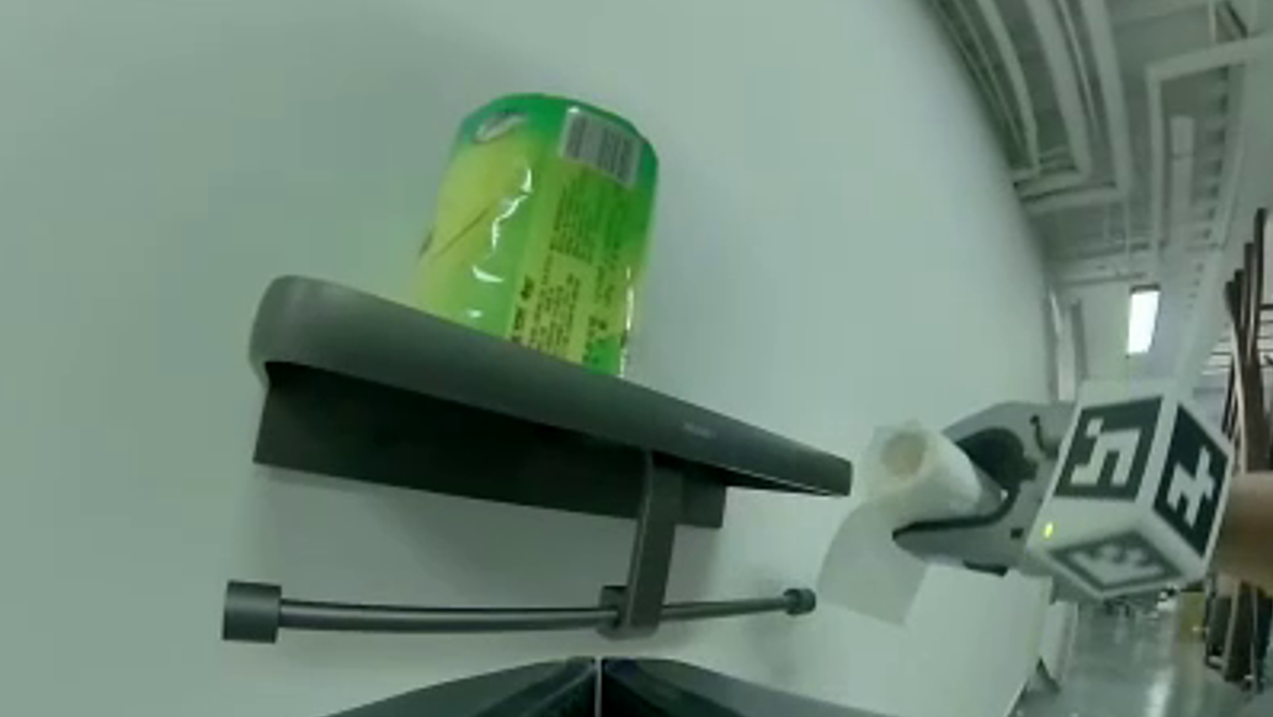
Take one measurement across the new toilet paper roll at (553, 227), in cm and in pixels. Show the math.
Actual span: about 7.7 cm
Edge pixels: (439, 195), (645, 254)
Apparent span = sqrt((645 - 439)^2 + (254 - 195)^2) = 214 px
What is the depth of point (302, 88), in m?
0.17
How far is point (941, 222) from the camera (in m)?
0.66
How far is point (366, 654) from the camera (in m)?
0.19
